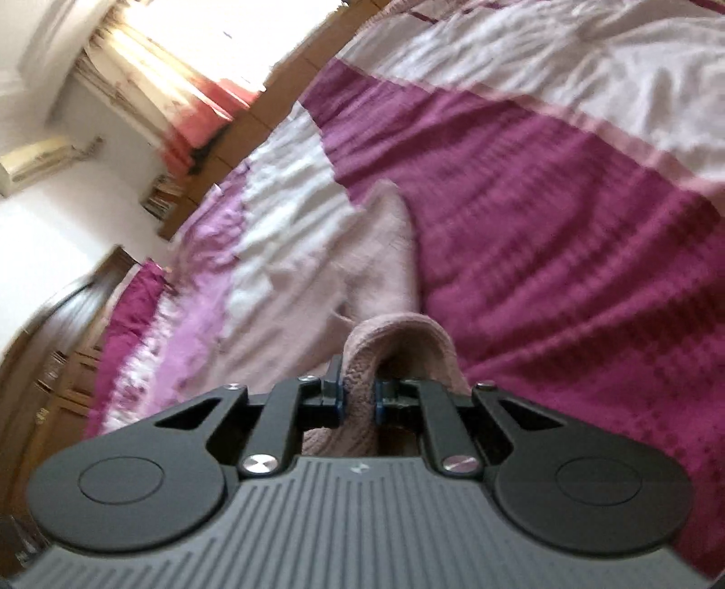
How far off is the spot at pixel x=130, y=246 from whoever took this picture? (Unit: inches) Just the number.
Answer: 80.9
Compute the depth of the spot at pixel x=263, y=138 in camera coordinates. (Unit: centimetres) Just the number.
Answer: 217.0
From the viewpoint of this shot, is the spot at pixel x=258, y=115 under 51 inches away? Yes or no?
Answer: No
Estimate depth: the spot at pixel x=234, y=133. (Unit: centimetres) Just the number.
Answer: 213.5
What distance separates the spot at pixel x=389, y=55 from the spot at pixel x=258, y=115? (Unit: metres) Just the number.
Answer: 1.716
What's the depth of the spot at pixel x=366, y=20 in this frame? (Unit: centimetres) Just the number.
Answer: 184.6
